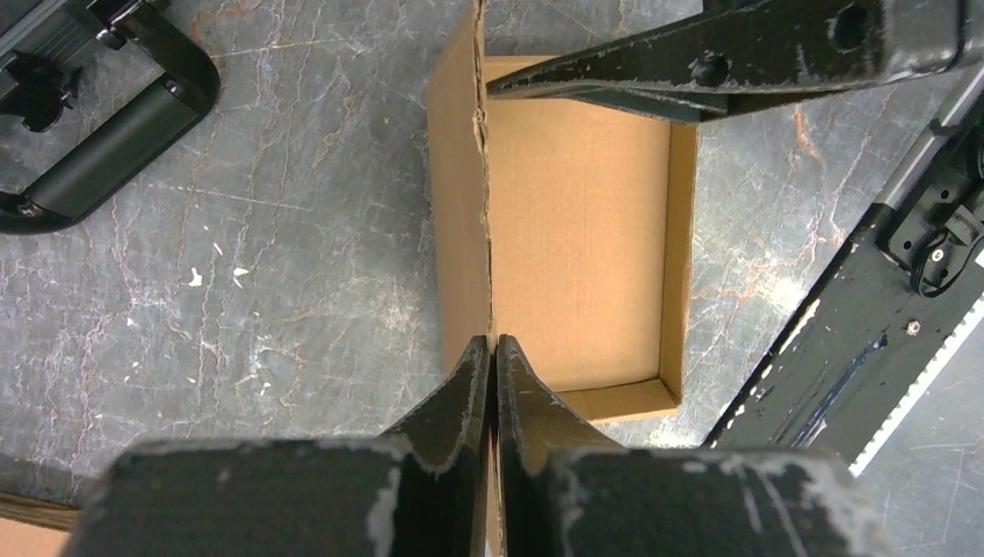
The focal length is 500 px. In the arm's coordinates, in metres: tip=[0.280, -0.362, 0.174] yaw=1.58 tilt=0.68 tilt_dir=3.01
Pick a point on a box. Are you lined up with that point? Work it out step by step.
Box: pixel (562, 174)
Going straight down, the gripper lands at: (465, 256)
Gap right in the image ≈ 0.057 m
Gap up in the image ≈ 0.048 m
Image right, in the arm's axes = (cos(yaw), sin(yaw)) = (cos(1.58), sin(1.58)) = (-0.009, 1.000)
Image up, in the arm's axes = (-sin(yaw), cos(yaw)) = (-1.000, -0.009)
Move = gap right × image right + gap up × image up = 0.057 × (-0.009, 1.000) + 0.048 × (-1.000, -0.009) = (-0.049, 0.057) m
New position = tip + move = (0.280, -0.362) + (-0.049, 0.057) = (0.231, -0.305) m
Distance to move = √((-0.049)² + 0.057²) = 0.075 m
Lined up (within 0.02 m)? 0.075 ≥ 0.02, so no
